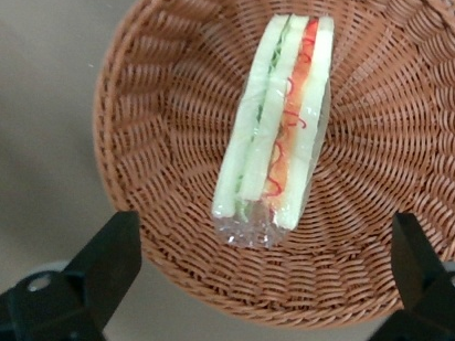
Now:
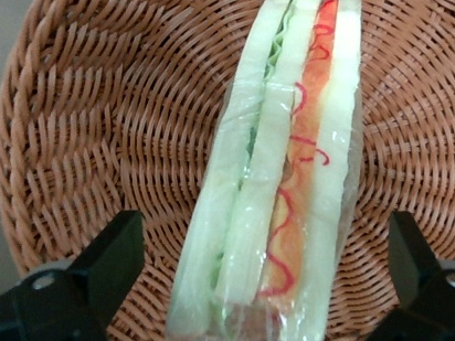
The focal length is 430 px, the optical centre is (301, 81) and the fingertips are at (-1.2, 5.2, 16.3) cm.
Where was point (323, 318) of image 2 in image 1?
[298, 211]
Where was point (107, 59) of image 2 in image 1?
[163, 58]
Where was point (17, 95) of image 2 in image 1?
[109, 82]
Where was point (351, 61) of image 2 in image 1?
[324, 64]
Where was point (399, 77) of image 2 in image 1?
[362, 73]
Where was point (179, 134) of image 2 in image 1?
[211, 110]
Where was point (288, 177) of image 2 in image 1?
[281, 135]
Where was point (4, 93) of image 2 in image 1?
[101, 80]
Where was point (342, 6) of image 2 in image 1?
[321, 26]
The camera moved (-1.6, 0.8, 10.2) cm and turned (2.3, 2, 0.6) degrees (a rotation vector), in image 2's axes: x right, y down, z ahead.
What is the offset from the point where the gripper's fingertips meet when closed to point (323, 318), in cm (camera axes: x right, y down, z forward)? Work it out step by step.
Match in image 1: (298, 211)
Lens distortion: small
Without the rotation = (298, 211) rotated by (-2.3, -2, -0.6) degrees = (284, 230)
Shift in y = 230 - 318 = -88 px
Pixels from centre = 230 - 81 = 149 px
Depth = (focal length * move down - pixels from centre * move ahead) / shift = (430 * 0.8 - 149 * 10.2) / (-88) = (344 - 1519.8) / (-88) = -1175.8 / (-88) = 13.4 cm
Right of the camera = (x - centre x) * depth / focal length = (323 - 301) * 13.4 / 430 = 0.7 cm
Down from the camera = (y - centre y) * depth / focal length = (318 - 81) * 13.4 / 430 = 7.4 cm
Offset = (right, down, depth) - fingertips = (0.7, 7.4, 13.4) - (-1.2, 5.2, 16.3) = (1.9, 2.2, -2.9) cm
Is that point where the fingertips would close? maybe
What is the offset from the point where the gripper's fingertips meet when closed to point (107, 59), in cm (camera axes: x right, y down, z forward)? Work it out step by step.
Match in image 1: (163, 58)
Lens distortion: small
Without the rotation = (163, 58) rotated by (-2.3, -2, -0.6) degrees = (146, 77)
Shift in x = 146 - 107 = 39 px
Pixels from centre = 146 - 301 = -155 px
Depth = (focal length * move right - pixels from centre * move ahead) / shift = (430 * (-1.6) - (-155) * 10.2) / 39 = (-688 - (-1581)) / 39 = 893 / 39 = 22.9 cm
Right of the camera = (x - centre x) * depth / focal length = (107 - 301) * 22.9 / 430 = -10.3 cm
Down from the camera = (y - centre y) * depth / focal length = (59 - 81) * 22.9 / 430 = -1.2 cm
Offset = (right, down, depth) - fingertips = (-10.3, -1.2, 22.9) - (-1.2, 5.2, 16.3) = (-9.1, -6.4, 6.6) cm
Is that point where the fingertips would close? no
